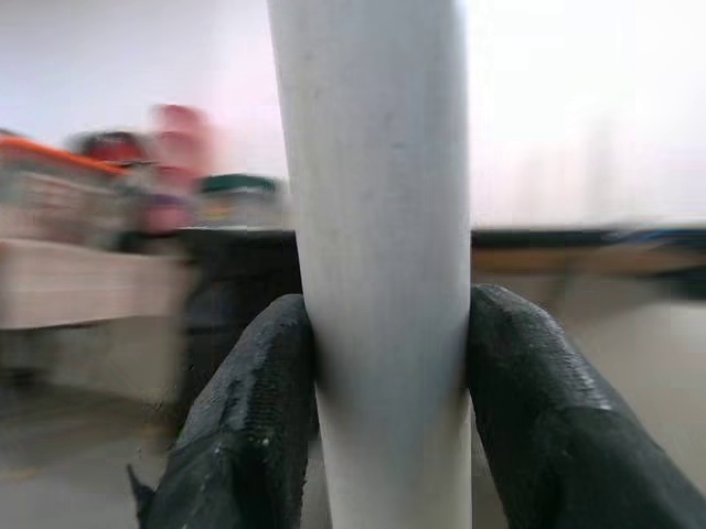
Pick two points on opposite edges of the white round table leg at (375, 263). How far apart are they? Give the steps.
Physical size ~ 3.2 cm
Endpoints: (302, 267), (469, 259)
Size in pixels = sqrt((469 - 302)**2 + (267 - 259)**2) = 167 px
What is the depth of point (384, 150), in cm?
7.3
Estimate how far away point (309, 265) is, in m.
0.08
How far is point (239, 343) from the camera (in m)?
0.08
